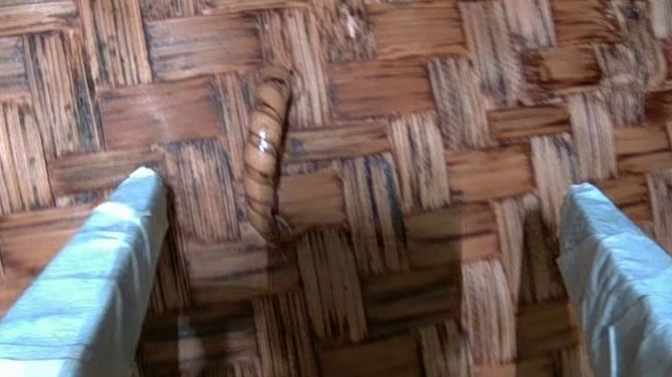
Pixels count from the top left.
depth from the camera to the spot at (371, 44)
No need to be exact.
15 centimetres

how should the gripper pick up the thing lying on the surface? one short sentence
Close gently across its narrow middle so it doesn't get crushed.

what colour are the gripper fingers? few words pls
pale blue

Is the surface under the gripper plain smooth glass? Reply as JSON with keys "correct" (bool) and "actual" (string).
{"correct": false, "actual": "brown woven-patterned surface"}

